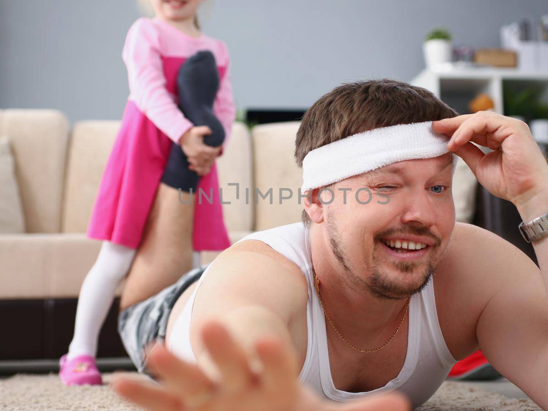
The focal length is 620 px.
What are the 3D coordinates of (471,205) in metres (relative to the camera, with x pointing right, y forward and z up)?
(0.78, 2.41, 0.00)

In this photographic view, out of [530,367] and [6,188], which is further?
[6,188]

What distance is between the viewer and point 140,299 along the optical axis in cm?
173

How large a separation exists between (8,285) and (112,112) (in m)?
2.15

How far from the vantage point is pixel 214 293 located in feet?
2.66

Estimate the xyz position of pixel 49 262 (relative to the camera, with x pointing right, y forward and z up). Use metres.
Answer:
(-0.76, 2.11, -0.19)

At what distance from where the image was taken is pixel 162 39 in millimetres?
1856

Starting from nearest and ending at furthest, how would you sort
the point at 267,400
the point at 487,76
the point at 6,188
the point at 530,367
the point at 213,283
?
the point at 267,400 < the point at 213,283 < the point at 530,367 < the point at 6,188 < the point at 487,76

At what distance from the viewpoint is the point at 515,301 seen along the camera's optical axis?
1.05 meters

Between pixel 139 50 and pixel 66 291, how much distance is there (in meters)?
0.87

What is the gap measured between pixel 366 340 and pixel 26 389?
40.3 inches

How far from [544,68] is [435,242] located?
134 inches

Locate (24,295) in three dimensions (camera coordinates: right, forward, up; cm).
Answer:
(-84, 209, -30)

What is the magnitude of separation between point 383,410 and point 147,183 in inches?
55.0

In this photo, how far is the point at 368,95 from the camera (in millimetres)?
1012

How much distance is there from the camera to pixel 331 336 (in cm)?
105

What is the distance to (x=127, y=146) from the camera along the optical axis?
1.84 m

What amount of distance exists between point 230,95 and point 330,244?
3.67 ft

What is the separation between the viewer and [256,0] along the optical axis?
13.8 ft

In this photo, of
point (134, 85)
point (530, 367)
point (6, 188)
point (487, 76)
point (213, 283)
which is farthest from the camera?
point (487, 76)

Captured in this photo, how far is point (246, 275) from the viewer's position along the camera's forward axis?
2.76ft

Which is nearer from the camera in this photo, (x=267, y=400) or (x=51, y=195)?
(x=267, y=400)

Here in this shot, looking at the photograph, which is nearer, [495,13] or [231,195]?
[231,195]
